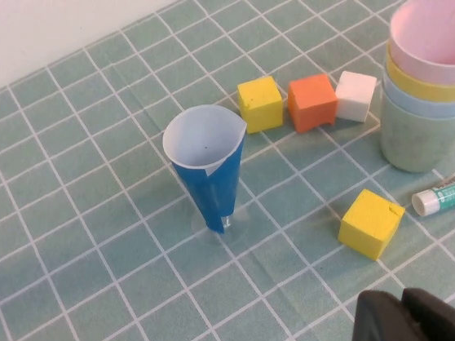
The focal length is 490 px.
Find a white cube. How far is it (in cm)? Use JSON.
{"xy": [354, 91], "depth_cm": 46.1}
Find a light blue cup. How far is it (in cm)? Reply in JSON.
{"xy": [417, 106], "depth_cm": 36.4}
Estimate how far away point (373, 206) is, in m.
0.390
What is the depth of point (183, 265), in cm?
42.3
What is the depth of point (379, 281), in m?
0.395
